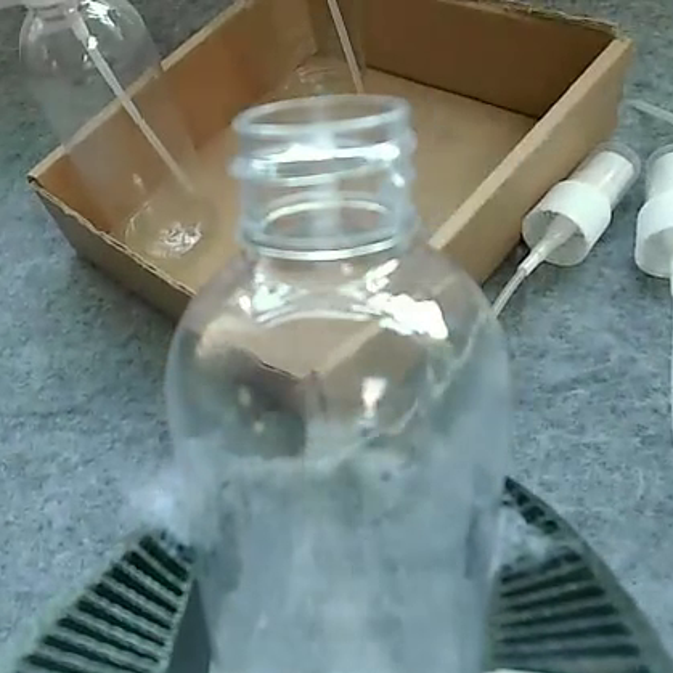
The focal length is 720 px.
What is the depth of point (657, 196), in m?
0.228
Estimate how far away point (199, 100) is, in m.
0.307
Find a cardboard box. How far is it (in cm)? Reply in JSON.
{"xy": [513, 87], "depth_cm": 27.5}
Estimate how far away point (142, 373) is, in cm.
26.1
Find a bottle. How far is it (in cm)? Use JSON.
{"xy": [89, 55], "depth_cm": 22.4}
